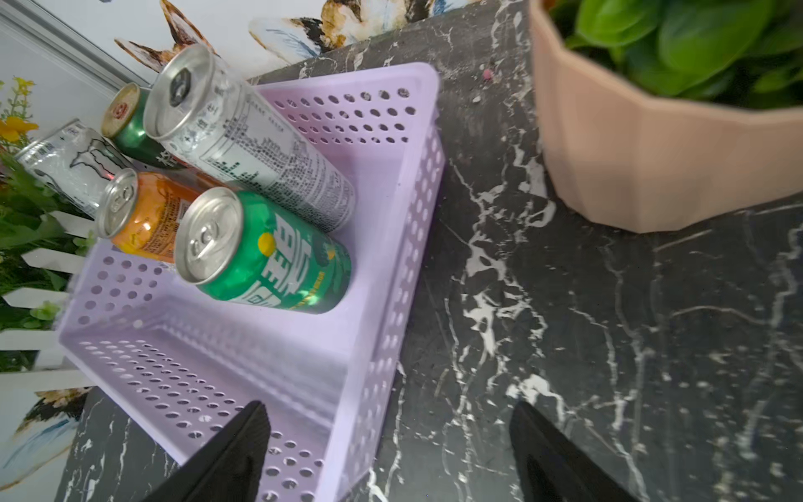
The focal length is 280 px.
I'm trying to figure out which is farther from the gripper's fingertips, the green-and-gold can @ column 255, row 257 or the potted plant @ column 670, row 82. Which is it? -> potted plant
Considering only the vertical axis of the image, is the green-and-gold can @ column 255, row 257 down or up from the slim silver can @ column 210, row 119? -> down
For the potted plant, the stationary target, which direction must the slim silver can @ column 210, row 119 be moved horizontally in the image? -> right
